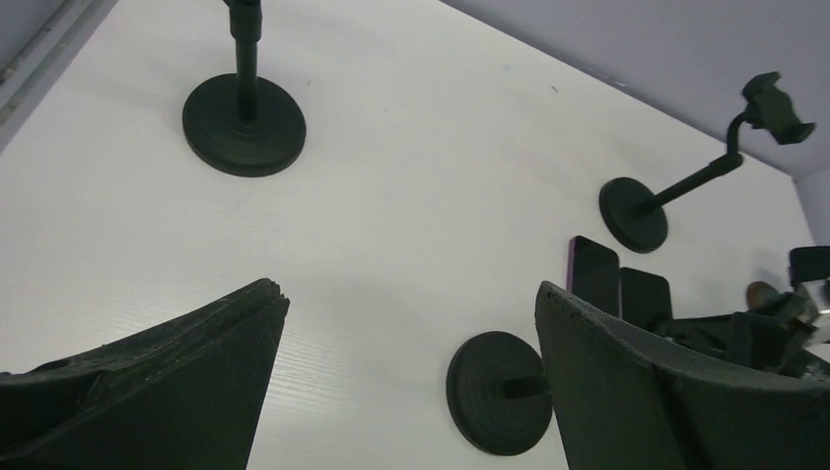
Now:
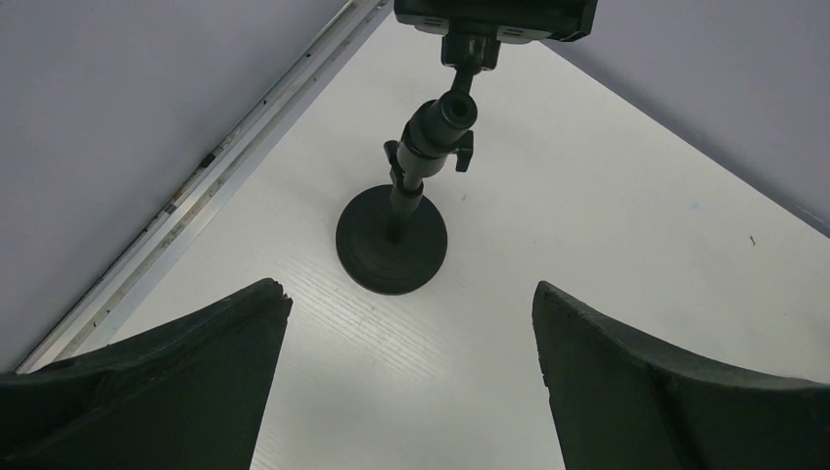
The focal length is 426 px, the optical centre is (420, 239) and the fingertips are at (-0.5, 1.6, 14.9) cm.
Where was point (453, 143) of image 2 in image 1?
out of view
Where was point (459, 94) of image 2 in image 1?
out of view
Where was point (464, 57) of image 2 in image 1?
out of view
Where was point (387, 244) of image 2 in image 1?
[243, 123]
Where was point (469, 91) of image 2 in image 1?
out of view
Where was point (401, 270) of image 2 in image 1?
[266, 150]
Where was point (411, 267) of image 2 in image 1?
[276, 145]
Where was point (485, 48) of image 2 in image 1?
out of view
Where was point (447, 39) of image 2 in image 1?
out of view
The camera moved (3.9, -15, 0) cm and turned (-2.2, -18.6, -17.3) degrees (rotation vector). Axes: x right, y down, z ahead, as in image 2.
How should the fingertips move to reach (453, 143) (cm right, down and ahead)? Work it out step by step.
Match in image 1: out of view, so can't triangulate
Depth by eye ~ 20.6 cm
Right of the camera = (x - centre x) * depth / focal length = (453 - 420) * 20.6 / 426 = 1.6 cm
Down from the camera = (y - centre y) * depth / focal length = (143 - 239) * 20.6 / 426 = -4.6 cm
From the fingertips = (right, down, depth) - fingertips = (1.6, -4.6, 20.6) - (-0.5, 1.6, 14.9) = (2.1, -6.2, 5.7) cm
Between the fingers? no
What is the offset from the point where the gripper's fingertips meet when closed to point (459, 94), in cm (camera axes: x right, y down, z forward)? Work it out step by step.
Match in image 1: out of view, so can't triangulate
Depth by eye ~ 18.7 cm
Right of the camera = (x - centre x) * depth / focal length = (459 - 420) * 18.7 / 426 = 1.7 cm
Down from the camera = (y - centre y) * depth / focal length = (94 - 239) * 18.7 / 426 = -6.4 cm
From the fingertips = (right, down, depth) - fingertips = (1.7, -6.4, 18.7) - (-0.5, 1.6, 14.9) = (2.2, -8.0, 3.8) cm
Between the fingers? no
